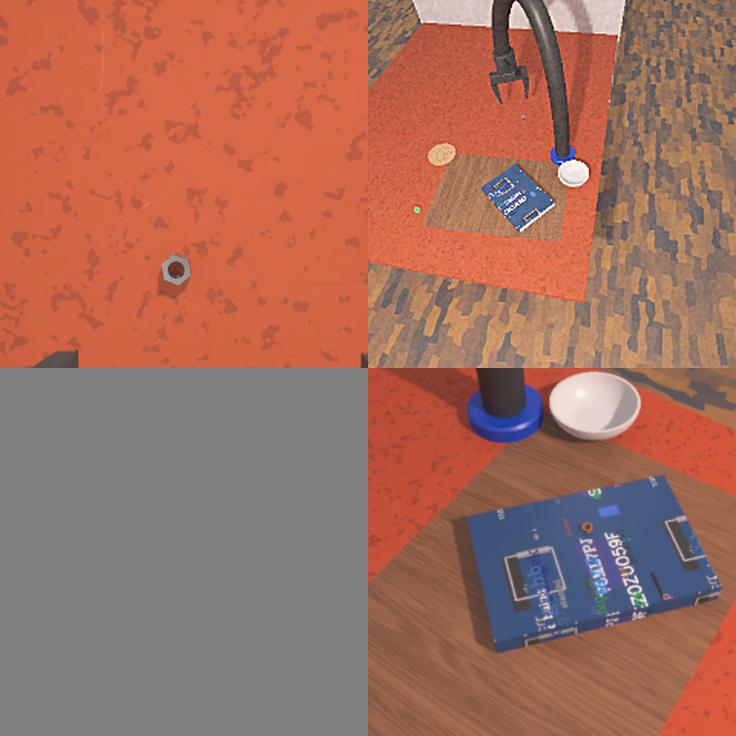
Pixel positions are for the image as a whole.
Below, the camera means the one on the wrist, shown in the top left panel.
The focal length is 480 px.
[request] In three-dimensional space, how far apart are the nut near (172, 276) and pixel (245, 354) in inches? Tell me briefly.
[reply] About 2.1 inches.
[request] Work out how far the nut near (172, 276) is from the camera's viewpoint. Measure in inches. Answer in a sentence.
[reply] I'd estimate 9.0 inches.
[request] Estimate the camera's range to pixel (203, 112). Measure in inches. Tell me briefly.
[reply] 9.1 inches, roughly.
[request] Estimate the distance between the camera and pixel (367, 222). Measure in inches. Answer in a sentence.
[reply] I'd say 8.8 inches.
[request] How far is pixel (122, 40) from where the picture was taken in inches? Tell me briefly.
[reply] About 9.3 inches from the camera.
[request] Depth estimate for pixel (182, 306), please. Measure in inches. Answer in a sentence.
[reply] It's 9.3 inches away.
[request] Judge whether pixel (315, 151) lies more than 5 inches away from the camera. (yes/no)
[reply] Yes
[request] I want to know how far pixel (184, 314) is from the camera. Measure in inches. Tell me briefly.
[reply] Roughly 9.3 inches.
